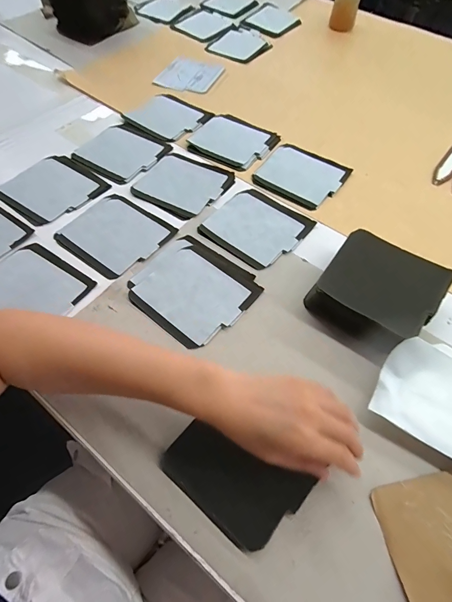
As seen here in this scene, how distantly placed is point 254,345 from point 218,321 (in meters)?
0.056

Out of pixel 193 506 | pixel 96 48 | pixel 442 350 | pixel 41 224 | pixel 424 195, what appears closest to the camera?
pixel 193 506

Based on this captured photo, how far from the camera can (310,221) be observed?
1.725 feet

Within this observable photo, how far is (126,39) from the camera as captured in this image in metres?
0.831

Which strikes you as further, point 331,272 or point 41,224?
point 41,224

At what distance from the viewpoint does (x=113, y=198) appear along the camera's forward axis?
0.540 m

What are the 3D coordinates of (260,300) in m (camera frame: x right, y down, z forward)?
(0.047, -0.001, 0.448)

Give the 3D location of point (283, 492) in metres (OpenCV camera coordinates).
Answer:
(0.057, 0.192, 0.324)

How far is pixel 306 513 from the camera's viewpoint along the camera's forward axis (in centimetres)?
32.4

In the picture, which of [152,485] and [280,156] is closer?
[152,485]

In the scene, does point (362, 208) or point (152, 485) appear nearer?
point (152, 485)

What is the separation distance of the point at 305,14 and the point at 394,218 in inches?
29.30

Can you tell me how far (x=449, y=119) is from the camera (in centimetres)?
68.6

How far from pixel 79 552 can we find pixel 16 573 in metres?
0.068

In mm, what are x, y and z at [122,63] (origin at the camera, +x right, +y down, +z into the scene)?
(-252, -581, 789)

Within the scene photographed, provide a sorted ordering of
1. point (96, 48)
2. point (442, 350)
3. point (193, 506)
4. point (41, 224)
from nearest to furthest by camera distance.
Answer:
point (193, 506)
point (442, 350)
point (41, 224)
point (96, 48)

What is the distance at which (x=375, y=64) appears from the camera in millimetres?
762

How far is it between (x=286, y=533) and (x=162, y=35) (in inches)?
41.58

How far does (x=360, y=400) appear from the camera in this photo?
39.0 cm

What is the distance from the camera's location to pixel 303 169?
1.915 ft

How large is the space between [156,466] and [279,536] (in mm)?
138

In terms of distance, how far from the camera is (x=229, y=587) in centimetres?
29.0

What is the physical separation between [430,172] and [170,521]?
0.679 m
